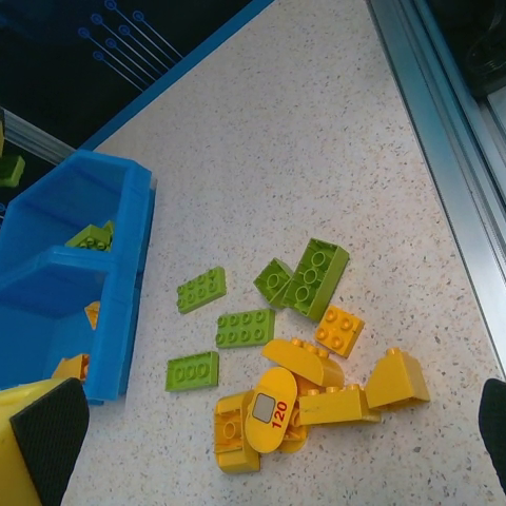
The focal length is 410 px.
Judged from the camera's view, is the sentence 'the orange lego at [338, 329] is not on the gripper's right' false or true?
false
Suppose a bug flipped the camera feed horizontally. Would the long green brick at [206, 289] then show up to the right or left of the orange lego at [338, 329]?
right
